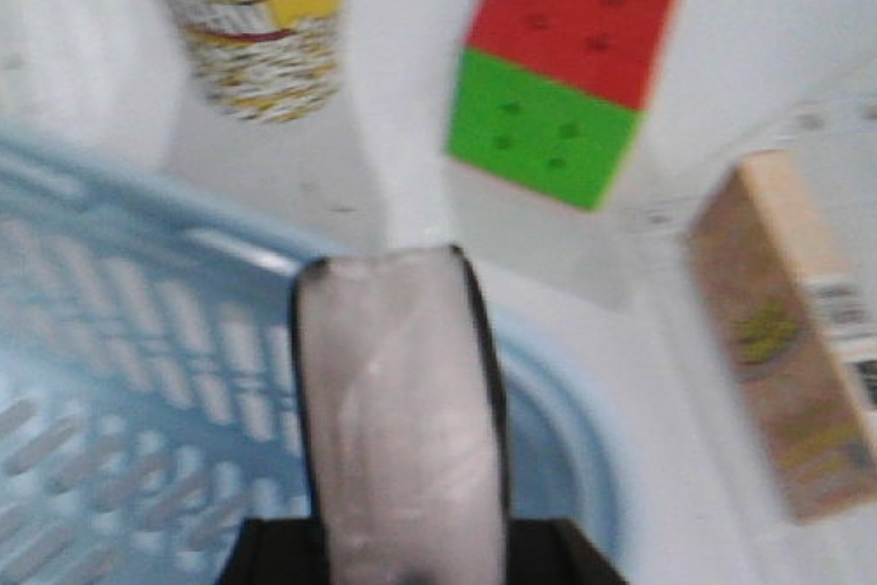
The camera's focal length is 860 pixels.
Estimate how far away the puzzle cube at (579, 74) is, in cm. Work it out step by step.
Actual size ~ 8.6 cm
Opposite edges: (467, 37), (647, 97)
Size in pixels = sqrt((647 - 467)**2 + (97 - 37)**2) = 190 px
Distance from the camera = focal length * actual size / size in pixels = 860 * 8.6 / 190 = 38.9 cm
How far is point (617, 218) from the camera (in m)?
0.476
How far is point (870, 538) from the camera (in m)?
0.419
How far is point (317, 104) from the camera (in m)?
0.484
